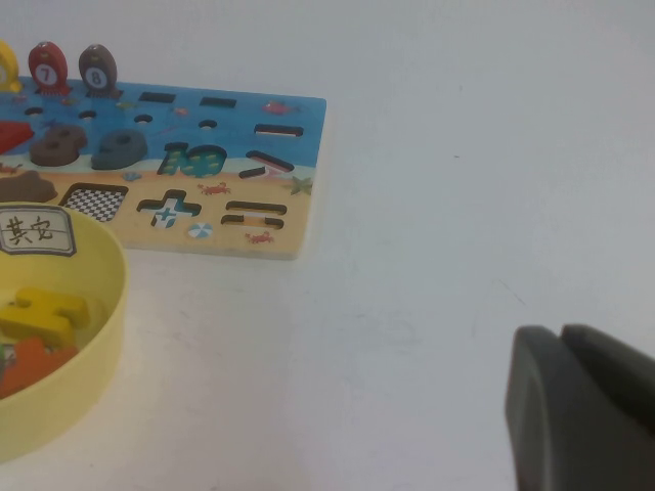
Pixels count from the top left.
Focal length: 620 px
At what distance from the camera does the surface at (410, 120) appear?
About 44.8 cm.
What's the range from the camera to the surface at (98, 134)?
41.5 cm from the camera.
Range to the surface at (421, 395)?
It's about 26.5 cm away.
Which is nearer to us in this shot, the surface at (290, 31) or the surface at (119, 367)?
The surface at (119, 367).
